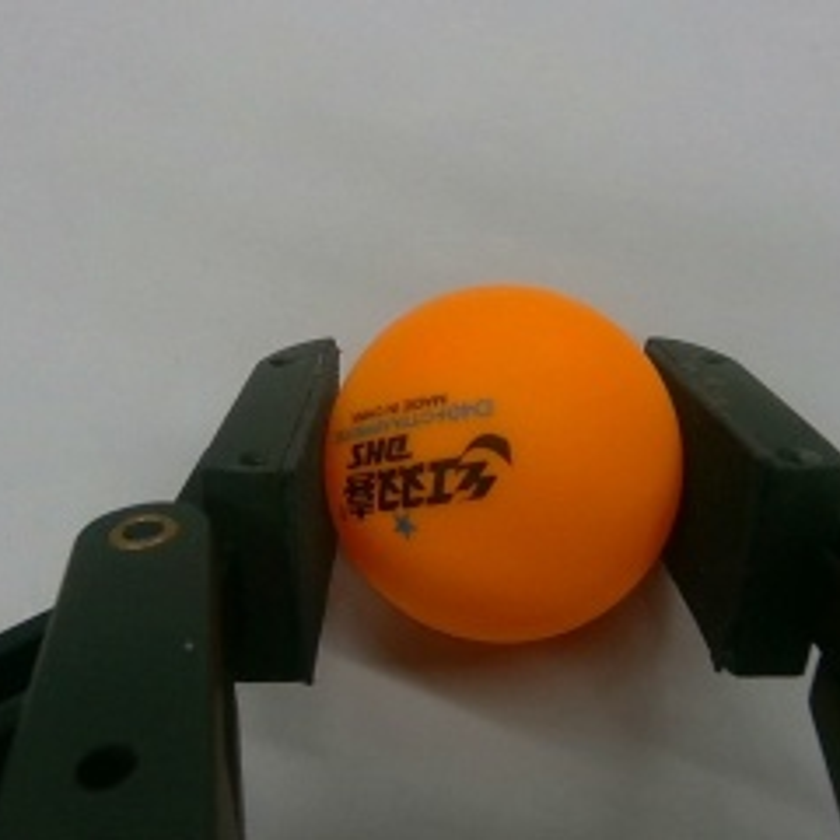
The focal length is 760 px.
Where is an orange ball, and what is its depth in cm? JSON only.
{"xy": [505, 453], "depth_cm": 6.3}
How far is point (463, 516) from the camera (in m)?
0.064
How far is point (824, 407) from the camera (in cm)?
11.2
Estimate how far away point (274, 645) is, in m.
0.077
